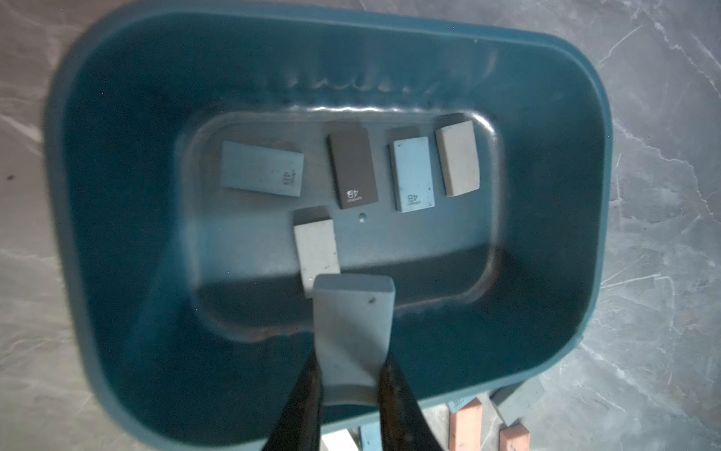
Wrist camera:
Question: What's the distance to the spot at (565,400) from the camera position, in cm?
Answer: It's about 24.4 cm away.

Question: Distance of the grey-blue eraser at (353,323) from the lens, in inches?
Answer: Estimated at 3.0 in.

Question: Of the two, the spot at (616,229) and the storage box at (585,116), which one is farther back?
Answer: the spot at (616,229)

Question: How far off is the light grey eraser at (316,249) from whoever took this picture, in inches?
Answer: Its depth is about 6.2 in.

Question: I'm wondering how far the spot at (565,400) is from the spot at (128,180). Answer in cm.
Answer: Around 37.7 cm.

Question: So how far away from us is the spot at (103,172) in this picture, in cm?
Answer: Roughly 9.6 cm.

